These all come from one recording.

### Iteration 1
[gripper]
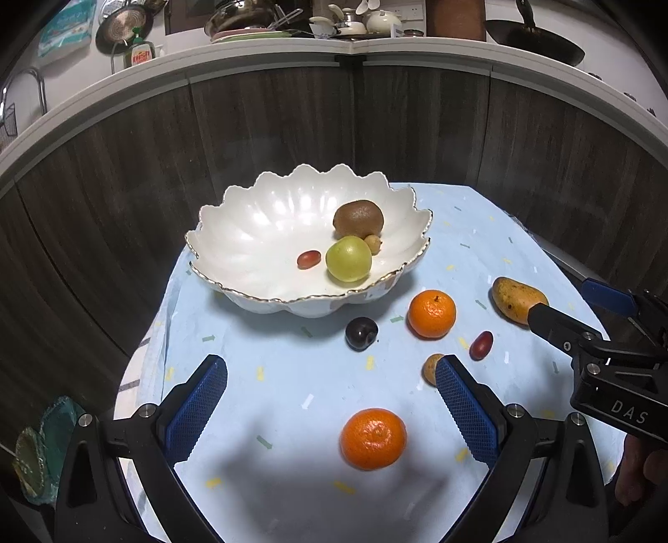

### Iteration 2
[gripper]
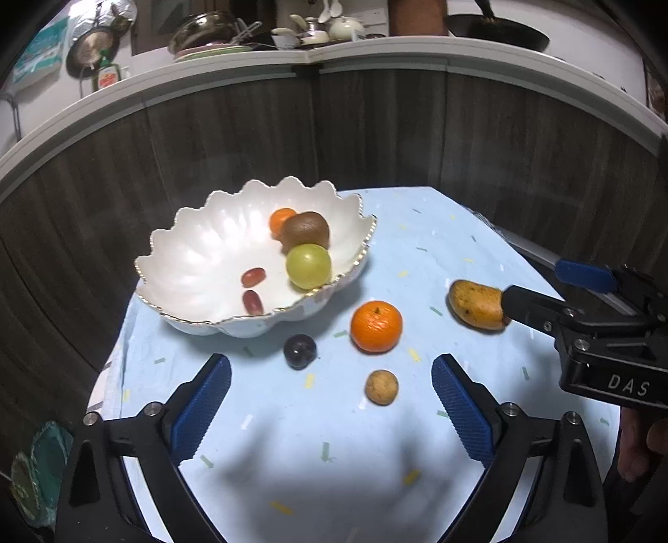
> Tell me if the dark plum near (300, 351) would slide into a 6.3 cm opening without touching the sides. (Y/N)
Y

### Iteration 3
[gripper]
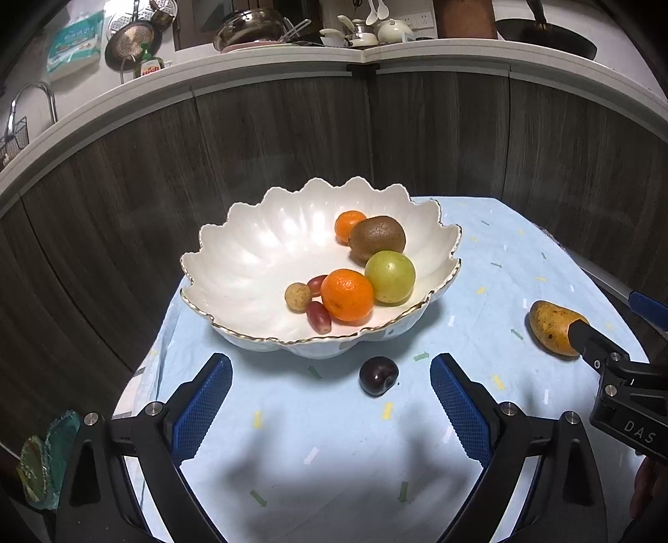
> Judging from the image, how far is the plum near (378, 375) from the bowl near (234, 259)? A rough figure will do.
approx. 22 cm
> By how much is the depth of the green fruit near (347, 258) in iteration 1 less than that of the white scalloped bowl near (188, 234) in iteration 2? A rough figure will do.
7 cm
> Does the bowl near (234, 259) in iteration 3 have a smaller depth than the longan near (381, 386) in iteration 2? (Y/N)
N
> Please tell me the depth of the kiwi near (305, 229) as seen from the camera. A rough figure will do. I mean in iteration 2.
approx. 29 cm
